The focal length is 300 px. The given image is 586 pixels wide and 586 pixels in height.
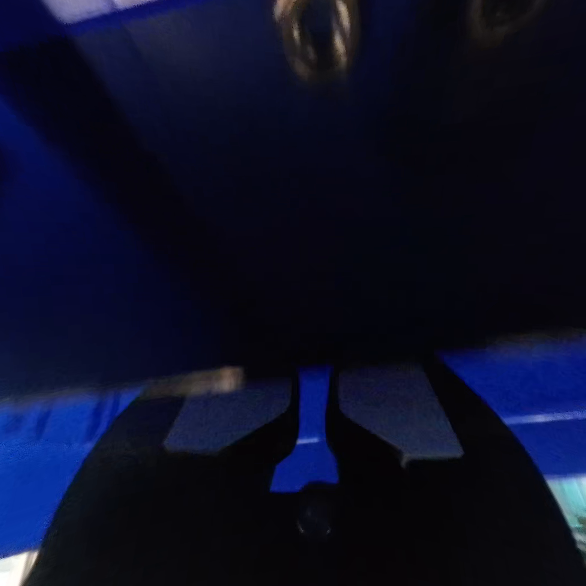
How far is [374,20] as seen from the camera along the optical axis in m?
0.062

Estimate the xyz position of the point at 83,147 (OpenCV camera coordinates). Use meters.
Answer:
(-0.044, -0.030, 0.069)

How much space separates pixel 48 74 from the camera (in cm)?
7.3

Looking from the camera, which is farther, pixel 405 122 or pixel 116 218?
pixel 116 218

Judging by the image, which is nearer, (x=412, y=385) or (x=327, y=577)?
(x=327, y=577)

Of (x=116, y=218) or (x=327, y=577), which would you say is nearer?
(x=327, y=577)

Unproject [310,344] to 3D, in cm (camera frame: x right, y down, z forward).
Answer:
(0.5, 1.3, 7.3)

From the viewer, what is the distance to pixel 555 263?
57 millimetres

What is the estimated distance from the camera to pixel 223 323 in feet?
0.239

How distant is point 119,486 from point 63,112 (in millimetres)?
79

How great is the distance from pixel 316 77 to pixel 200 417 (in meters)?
0.078

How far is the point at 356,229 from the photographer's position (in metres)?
0.073

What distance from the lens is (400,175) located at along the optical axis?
73mm

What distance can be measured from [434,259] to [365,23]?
4.9 centimetres

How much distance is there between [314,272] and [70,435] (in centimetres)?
8.9

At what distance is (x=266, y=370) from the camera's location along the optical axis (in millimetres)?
77

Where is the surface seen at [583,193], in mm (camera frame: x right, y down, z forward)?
(59, -20, 58)

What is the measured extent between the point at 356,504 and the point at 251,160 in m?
0.068

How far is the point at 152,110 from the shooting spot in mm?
68

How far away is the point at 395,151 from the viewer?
7.4cm

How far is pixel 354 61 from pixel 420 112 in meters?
0.031
